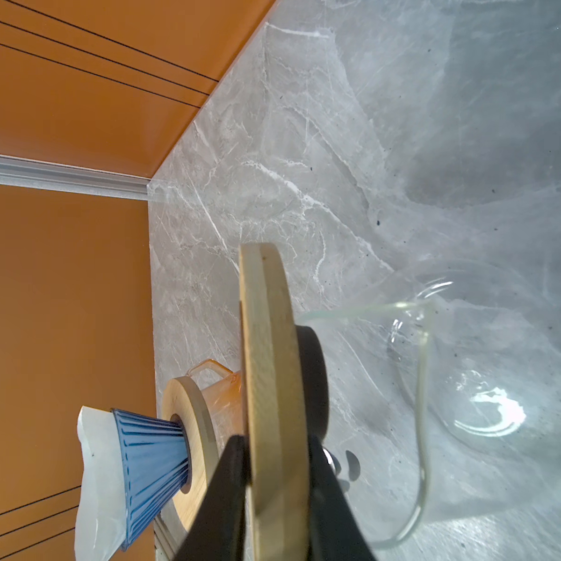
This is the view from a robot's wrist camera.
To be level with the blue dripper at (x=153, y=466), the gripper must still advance 3.5 in.
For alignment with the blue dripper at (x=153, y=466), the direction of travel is left.
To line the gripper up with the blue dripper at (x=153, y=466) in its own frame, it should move 3.6 in to the left and 5.5 in down.
